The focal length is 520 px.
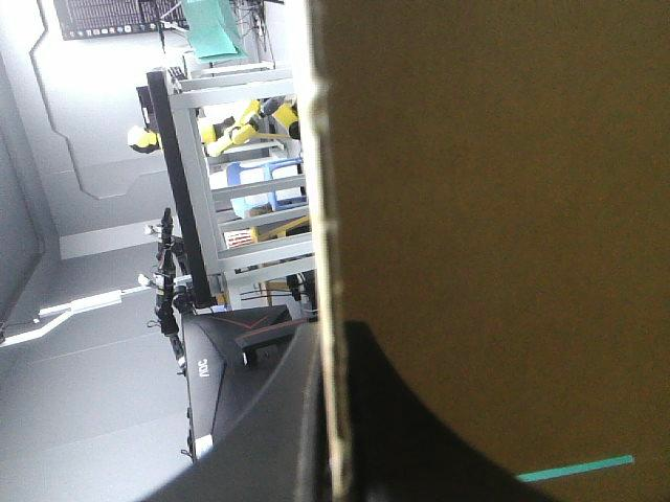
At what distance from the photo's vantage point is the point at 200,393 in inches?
58.34

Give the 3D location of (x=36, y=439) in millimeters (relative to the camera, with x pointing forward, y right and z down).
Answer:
(3075, -1733, 1266)

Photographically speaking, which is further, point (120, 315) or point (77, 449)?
point (120, 315)

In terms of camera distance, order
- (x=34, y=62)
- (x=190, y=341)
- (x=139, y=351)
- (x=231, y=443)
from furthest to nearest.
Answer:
(x=34, y=62) > (x=139, y=351) > (x=190, y=341) > (x=231, y=443)

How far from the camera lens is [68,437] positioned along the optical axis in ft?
10.092

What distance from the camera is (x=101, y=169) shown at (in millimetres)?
5299

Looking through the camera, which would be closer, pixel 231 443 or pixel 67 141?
pixel 231 443

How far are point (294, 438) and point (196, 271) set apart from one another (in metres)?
1.782

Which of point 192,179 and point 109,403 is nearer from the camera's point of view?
point 192,179

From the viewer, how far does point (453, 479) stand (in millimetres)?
62

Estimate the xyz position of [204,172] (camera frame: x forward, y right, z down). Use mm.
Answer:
(1753, -427, -180)

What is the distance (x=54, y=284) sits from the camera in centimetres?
486.2

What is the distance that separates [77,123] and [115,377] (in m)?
2.779

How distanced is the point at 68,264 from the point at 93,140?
124.7 centimetres

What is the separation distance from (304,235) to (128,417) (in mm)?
1954

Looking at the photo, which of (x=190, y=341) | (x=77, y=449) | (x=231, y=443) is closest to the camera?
(x=231, y=443)

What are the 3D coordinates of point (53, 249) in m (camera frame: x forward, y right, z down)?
(5.315, -2.818, 0.248)

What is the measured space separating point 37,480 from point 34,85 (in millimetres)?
3601

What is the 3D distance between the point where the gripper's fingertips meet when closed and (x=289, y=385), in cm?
3.3

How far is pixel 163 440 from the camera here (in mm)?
3025

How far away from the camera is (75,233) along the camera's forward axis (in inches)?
216.43

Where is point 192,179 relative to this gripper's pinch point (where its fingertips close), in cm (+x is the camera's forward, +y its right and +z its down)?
(158.9, -46.0, -18.3)

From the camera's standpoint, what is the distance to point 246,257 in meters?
1.923

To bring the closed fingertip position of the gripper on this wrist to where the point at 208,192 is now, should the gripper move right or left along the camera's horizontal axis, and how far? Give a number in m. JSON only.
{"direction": "left", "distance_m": 0.419}

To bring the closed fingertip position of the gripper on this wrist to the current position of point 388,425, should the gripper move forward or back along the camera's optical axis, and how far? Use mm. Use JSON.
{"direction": "back", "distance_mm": 44}

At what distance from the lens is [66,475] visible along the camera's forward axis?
286.7cm

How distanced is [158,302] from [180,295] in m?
0.084
